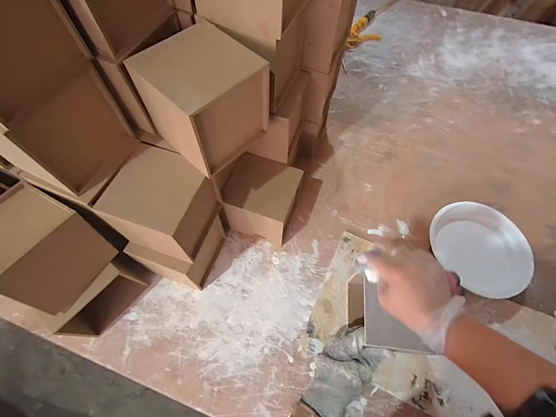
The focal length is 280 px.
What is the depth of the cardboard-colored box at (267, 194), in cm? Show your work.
Opposite edges: (270, 159), (246, 234)
Actual span ≈ 14.8 cm
Span in the image = sqrt((270 - 246)^2 + (234 - 159)^2) = 79 px
Depth = focal length * actual span / span in the image = 280 * 14.8 / 79 = 52.5 cm
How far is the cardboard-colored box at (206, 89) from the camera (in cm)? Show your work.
Opposite edges: (163, 40), (226, 164)
Actual span ≈ 17.2 cm
Span in the image = sqrt((226 - 163)^2 + (164 - 40)^2) = 139 px
Depth = focal length * actual span / span in the image = 280 * 17.2 / 139 = 34.6 cm
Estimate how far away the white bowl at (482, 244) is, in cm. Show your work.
Opposite edges: (431, 249), (532, 250)
Actual span ≈ 18.8 cm
Span in the image = sqrt((532 - 431)^2 + (250 - 249)^2) = 101 px
Depth = focal length * actual span / span in the image = 280 * 18.8 / 101 = 52.1 cm
